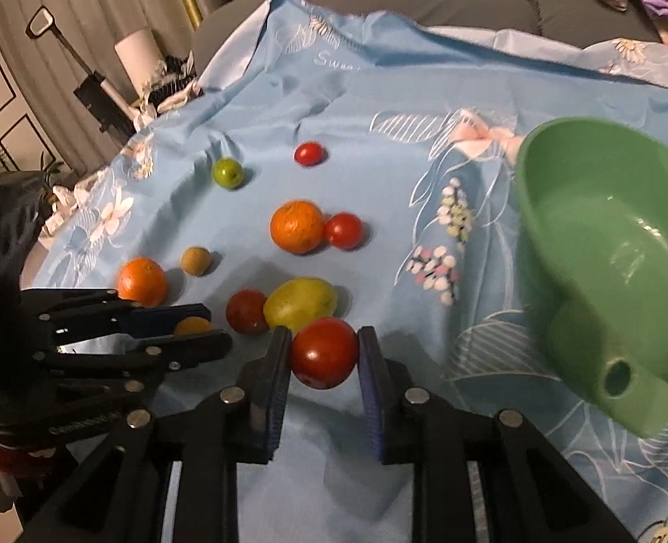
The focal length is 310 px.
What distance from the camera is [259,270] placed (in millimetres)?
241

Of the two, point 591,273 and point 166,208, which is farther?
point 166,208

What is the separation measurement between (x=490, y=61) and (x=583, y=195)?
1.188 ft

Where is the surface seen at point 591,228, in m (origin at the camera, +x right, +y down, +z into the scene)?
(0.197, -0.030, 0.177)

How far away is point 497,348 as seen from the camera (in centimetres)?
15.9

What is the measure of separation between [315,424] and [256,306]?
3.54 inches

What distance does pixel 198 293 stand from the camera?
0.789 ft

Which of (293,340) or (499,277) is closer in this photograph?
(293,340)

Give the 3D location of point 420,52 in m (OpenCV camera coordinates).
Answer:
(0.149, -0.367, 0.420)

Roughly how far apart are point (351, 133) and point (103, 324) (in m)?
0.275

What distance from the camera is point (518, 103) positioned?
0.961 feet

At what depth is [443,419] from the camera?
6.9 cm

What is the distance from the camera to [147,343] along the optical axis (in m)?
0.133

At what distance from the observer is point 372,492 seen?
0.108 metres

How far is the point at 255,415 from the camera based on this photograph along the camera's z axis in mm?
73

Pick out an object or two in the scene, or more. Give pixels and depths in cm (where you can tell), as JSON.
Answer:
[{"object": "red tomato", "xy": [324, 351], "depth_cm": 10.5}, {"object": "green bowl", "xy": [632, 251]}, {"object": "blue cloth", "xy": [377, 93], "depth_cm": 37.8}]

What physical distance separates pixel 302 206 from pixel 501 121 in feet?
0.758

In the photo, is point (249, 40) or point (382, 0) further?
point (249, 40)
